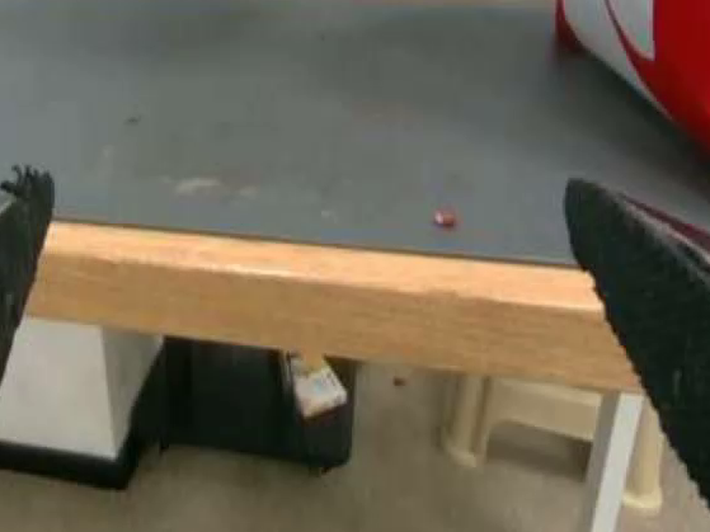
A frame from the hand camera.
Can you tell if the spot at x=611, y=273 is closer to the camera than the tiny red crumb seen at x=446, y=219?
Yes
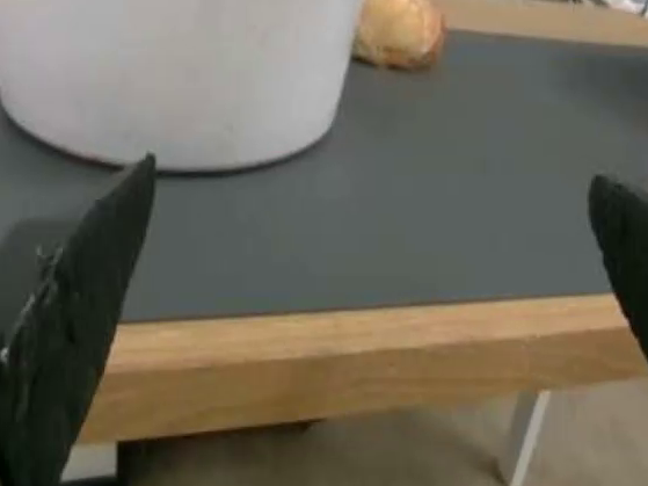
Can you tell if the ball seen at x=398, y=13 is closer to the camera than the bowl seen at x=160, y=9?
No
